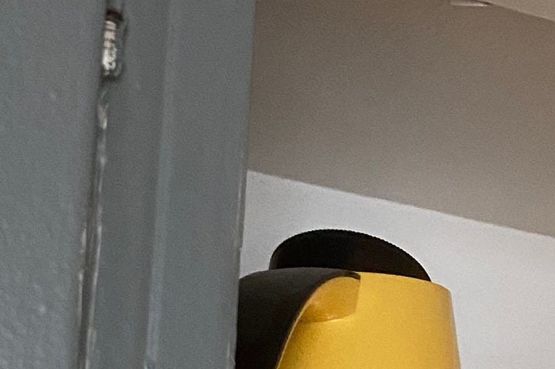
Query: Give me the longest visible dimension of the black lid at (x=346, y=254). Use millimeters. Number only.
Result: 68
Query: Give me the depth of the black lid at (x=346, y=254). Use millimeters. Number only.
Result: 985
